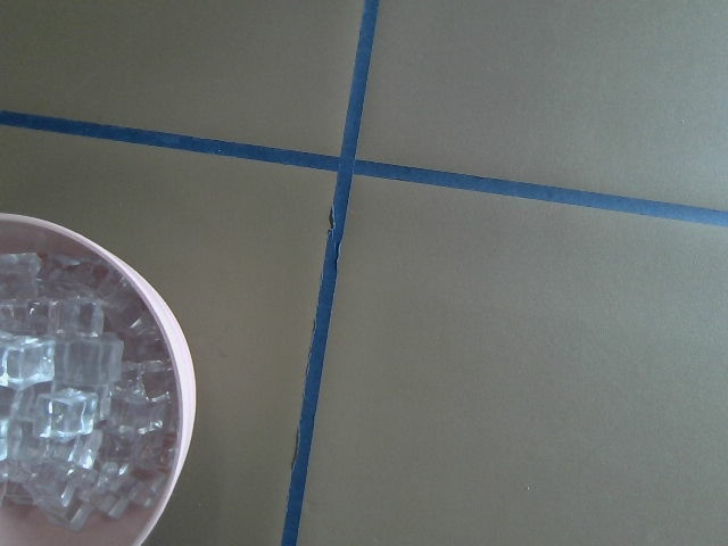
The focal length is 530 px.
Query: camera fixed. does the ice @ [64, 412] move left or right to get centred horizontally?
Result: right
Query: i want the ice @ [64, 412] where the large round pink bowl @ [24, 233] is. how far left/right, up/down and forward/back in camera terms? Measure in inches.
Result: 0.6 inches to the left / 4.0 inches up / 0.4 inches back
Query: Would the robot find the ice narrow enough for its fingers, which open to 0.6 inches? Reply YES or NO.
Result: NO
